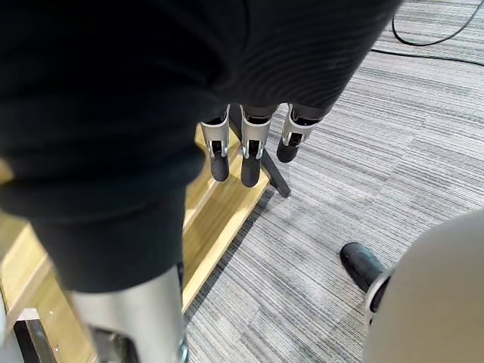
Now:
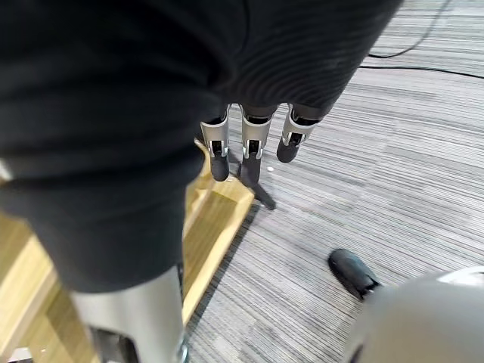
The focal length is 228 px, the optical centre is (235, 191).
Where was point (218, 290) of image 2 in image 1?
[224, 272]
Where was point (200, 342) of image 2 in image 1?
[202, 320]
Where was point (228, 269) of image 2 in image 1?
[236, 253]
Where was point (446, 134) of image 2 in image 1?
[479, 133]
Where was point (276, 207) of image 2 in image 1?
[290, 195]
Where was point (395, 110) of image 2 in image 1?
[426, 103]
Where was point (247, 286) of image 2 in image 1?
[254, 272]
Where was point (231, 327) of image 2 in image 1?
[234, 309]
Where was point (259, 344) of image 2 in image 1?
[262, 329]
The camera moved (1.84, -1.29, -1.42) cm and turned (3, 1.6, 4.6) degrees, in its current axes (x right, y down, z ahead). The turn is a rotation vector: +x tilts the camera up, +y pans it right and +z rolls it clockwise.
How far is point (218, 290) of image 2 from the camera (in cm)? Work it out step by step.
Match in image 1: (224, 272)
Lens distortion: small
With the camera's turn undone = (224, 272) rotated by (-3, -1.6, -4.6) degrees = (224, 287)
Shift in x = 224 − 218 = 6 px, too small to triangulate
Depth by eye ≈ 63.9 cm
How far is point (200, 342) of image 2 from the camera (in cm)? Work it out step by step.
Match in image 1: (202, 320)
Lens distortion: small
With the camera's turn undone = (202, 320) rotated by (-3, -1.6, -4.6) degrees = (206, 339)
Shift in x = 206 − 200 = 6 px, too small to triangulate
Depth by eye ≈ 61.3 cm
